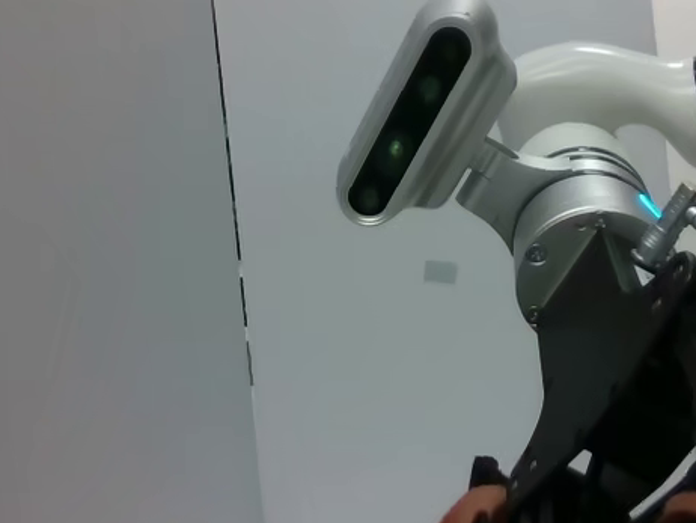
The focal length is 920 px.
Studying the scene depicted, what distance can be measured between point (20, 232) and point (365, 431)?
16.22 inches

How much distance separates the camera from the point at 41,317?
59.6cm

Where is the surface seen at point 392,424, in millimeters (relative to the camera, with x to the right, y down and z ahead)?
(42, 154, 869)

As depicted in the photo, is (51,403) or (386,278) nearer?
(51,403)

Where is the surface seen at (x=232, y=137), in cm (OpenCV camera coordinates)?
(-11.3, -12.2, 89.9)

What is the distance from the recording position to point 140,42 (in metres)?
0.757

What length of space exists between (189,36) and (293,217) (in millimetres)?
194

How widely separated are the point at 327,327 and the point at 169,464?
215mm

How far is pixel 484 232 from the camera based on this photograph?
83.6cm

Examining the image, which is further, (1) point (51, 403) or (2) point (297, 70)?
(2) point (297, 70)

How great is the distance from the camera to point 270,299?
2.941 ft

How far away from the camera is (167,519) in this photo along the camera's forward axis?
72.8 centimetres

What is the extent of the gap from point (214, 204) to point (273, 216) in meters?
0.062

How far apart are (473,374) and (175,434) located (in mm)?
277

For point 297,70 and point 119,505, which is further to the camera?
point 297,70

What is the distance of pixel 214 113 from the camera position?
0.879 m

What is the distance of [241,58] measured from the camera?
0.891 meters

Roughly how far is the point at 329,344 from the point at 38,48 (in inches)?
15.52

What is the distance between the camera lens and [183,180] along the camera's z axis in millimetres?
805

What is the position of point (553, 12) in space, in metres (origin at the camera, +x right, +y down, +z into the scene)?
(0.178, -0.216, 0.809)

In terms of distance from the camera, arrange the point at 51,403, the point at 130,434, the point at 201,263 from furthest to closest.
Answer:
the point at 201,263
the point at 130,434
the point at 51,403

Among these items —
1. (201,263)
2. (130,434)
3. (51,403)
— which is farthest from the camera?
(201,263)

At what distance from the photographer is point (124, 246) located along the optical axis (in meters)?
0.701
